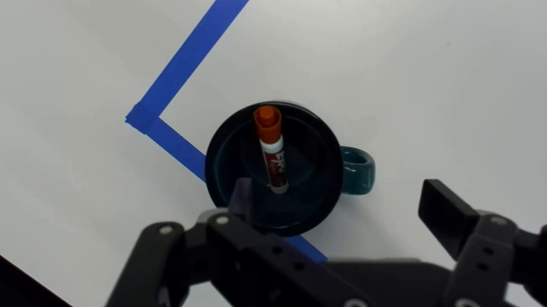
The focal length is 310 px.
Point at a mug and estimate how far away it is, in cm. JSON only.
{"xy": [331, 169], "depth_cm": 22.1}
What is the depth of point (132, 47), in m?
0.31
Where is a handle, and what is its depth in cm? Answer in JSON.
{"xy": [360, 166], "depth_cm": 24.0}
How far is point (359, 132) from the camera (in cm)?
31.1
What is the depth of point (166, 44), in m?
0.31
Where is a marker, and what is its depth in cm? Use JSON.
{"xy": [266, 114], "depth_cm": 20.2}
